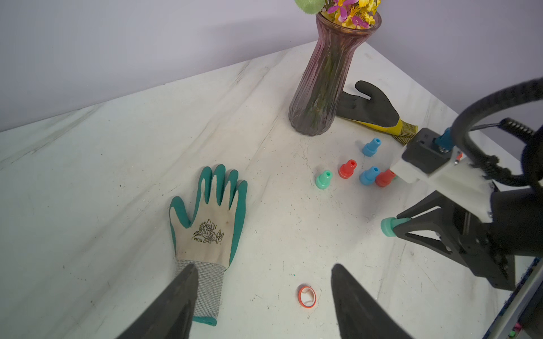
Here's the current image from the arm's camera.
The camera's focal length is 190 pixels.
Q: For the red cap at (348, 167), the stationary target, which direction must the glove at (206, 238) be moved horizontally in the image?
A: Right.
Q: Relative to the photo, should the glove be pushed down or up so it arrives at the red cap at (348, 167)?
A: Up.
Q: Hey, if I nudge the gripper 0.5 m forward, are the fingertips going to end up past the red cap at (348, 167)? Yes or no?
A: Yes.
